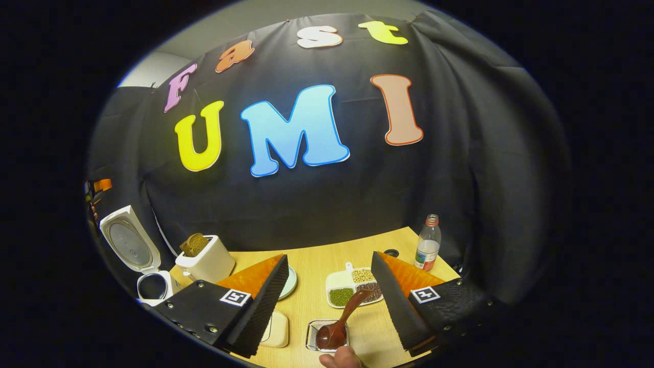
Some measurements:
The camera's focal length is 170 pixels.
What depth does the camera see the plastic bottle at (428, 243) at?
Around 292 mm.

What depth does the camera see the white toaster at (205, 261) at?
Around 336 mm.

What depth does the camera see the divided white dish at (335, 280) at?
Around 390 mm.

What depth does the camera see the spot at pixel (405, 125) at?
Around 445 mm.

